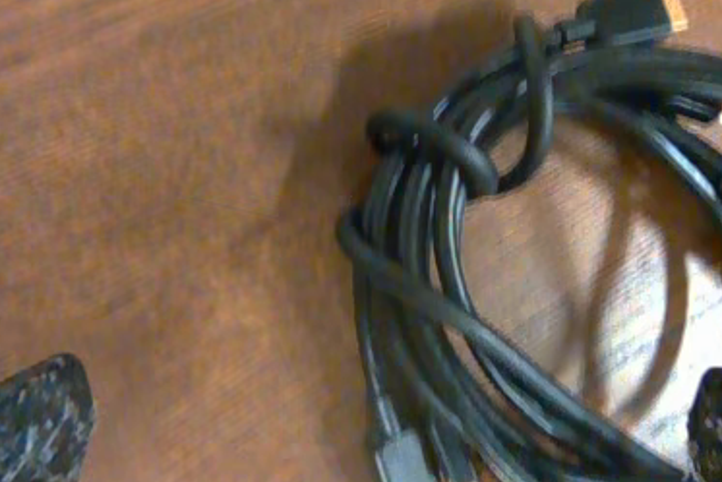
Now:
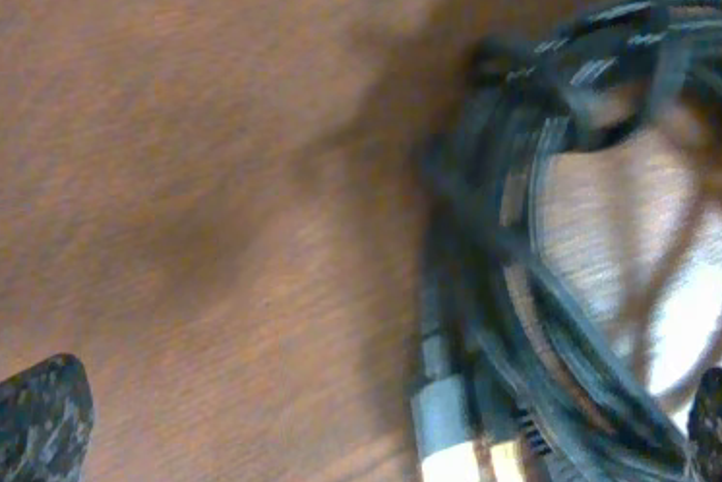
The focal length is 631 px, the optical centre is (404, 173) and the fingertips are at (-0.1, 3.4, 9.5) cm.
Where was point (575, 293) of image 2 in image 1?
[518, 327]
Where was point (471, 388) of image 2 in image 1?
[428, 439]
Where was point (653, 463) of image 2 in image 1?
[611, 480]
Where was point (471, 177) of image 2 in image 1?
[387, 243]
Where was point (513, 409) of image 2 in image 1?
[470, 453]
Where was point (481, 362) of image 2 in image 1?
[432, 414]
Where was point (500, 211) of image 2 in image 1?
[418, 271]
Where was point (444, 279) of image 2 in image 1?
[382, 344]
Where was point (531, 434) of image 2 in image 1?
[491, 475]
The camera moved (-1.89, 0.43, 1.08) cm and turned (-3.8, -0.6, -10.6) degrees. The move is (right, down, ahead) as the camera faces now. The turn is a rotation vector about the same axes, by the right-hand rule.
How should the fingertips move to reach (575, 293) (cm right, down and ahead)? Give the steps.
Match in image 1: (518, 327)
Lens distortion: small
Without the rotation = (518, 327) rotated by (3.8, 0.6, 10.6) degrees = (497, 302)
Shift in x = 497 − 575 = -78 px
Pixels from centre = 497 − 404 = 93 px
Depth = (focal length × move right − pixels from centre × move ahead) / shift = (631 × (-1.89) − 93 × 1.08) / (-78) = (-1192.59 − 100.44) / (-78) = -1293.03 / (-78) = 16.6 cm
Right of the camera = (x − centre x) × depth / focal length = (575 − 404) × 16.6 / 631 = 4.5 cm
Down from the camera = (y − centre y) × depth / focal length = (293 − 173) × 16.6 / 631 = 3.2 cm
From the fingertips = (right, down, depth) − fingertips = (4.5, 3.2, 16.6) − (-0.1, 3.4, 9.5) = (4.6, -0.2, 7.1) cm
Between the fingers? no
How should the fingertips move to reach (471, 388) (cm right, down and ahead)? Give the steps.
Match in image 1: (428, 439)
Lens distortion: small
Without the rotation = (428, 439) rotated by (3.8, 0.6, 10.6) degrees = (390, 392)
Shift in x = 390 − 471 = -81 px
Pixels from centre = 390 − 404 = -14 px
Depth = (focal length × move right − pixels from centre × move ahead) / shift = (631 × (-1.89) − (-14) × 1.08) / (-81) = (-1192.59 − (-15.12)) / (-81) = -1177.47 / (-81) = 14.5 cm
Right of the camera = (x − centre x) × depth / focal length = (471 − 404) × 14.5 / 631 = 1.5 cm
Down from the camera = (y − centre y) × depth / focal length = (388 − 173) × 14.5 / 631 = 4.9 cm
From the fingertips = (right, down, depth) − fingertips = (1.5, 4.9, 14.5) − (-0.1, 3.4, 9.5) = (1.6, 1.5, 5.0) cm
Between the fingers? no
